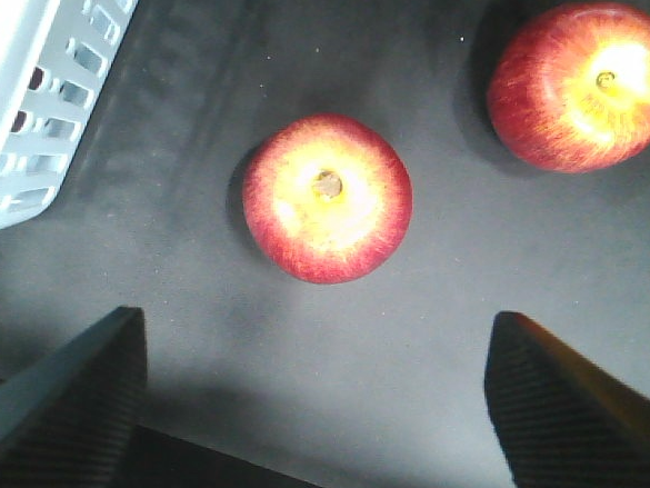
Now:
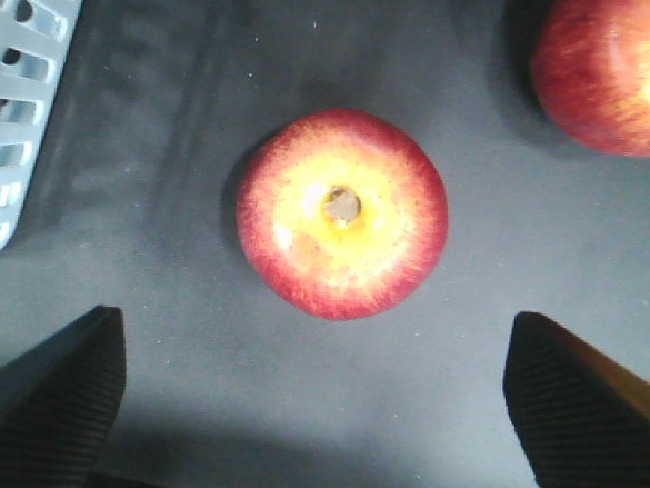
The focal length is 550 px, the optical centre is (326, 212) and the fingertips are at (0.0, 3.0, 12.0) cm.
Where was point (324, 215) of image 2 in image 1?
[313, 191]
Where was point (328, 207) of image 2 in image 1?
[316, 184]
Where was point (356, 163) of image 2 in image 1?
[341, 152]
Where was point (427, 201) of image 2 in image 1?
[394, 187]
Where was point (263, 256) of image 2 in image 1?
[263, 221]
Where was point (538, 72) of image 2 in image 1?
[491, 100]
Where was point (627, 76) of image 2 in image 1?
[553, 103]
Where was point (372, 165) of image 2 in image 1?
[353, 154]
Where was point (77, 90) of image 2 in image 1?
[119, 87]
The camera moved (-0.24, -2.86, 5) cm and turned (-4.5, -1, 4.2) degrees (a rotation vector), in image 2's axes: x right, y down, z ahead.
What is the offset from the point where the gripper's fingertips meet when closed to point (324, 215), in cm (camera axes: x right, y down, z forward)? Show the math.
Match in image 1: (313, 191)
Lens distortion: small
Without the rotation = (313, 191) rotated by (4.5, 1, -4.2) degrees = (319, 148)
Shift in y = 148 - 215 = -67 px
Pixels from centre = 148 - 212 = -64 px
Depth = (focal length · move down - pixels from centre · move ahead) / shift = (550 · (-2.86) - (-64) · 5) / (-67) = (-1573 - (-320)) / (-67) = -1253 / (-67) = 18.7 cm
Right of the camera = (x - centre x) · depth / focal length = (324 - 326) · 18.7 / 550 = -0.1 cm
Down from the camera = (y - centre y) · depth / focal length = (215 - 212) · 18.7 / 550 = 0.1 cm
From the fingertips = (right, down, depth) - fingertips = (-0.1, 0.1, 18.7) - (0.0, 3.0, 12.0) = (-0.1, -2.9, 6.7) cm
Between the fingers? no
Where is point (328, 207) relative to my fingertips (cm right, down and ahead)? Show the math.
Match in image 1: (316, 184)
Lens distortion: small
Without the rotation = (316, 184) rotated by (4.5, 1, -4.2) degrees = (322, 141)
Shift in y = 141 - 207 = -66 px
Pixels from centre = 141 - 212 = -71 px
Depth = (focal length · move down - pixels from centre · move ahead) / shift = (550 · (-2.86) - (-71) · 5) / (-66) = (-1573 - (-355)) / (-66) = -1218 / (-66) = 18.5 cm
Right of the camera = (x - centre x) · depth / focal length = (328 - 326) · 18.5 / 550 = 0.1 cm
Down from the camera = (y - centre y) · depth / focal length = (207 - 212) · 18.5 / 550 = -0.2 cm
From the fingertips = (right, down, depth) - fingertips = (0.1, -0.2, 18.5) - (0.0, 3.0, 12.0) = (0.1, -3.2, 6.5) cm
Between the fingers? no
